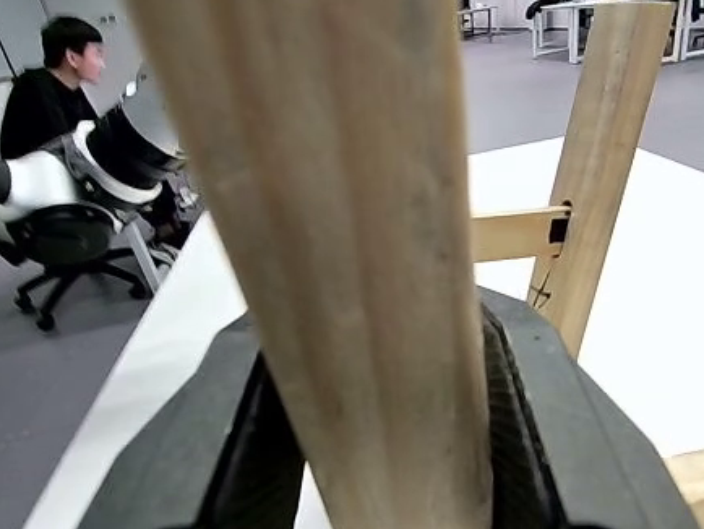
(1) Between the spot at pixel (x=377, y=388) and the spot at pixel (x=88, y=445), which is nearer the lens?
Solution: The spot at pixel (x=377, y=388)
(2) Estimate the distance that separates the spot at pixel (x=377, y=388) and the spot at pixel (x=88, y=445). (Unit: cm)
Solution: ~40.3 cm
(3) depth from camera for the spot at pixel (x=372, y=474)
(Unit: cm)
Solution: ~6.6 cm
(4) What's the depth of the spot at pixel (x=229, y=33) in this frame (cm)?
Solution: ~4.7 cm
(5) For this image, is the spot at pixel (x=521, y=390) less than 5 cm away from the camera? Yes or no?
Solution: No
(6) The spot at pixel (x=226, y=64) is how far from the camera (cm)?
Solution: ~4.8 cm
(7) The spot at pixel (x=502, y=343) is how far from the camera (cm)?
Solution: ~7.2 cm
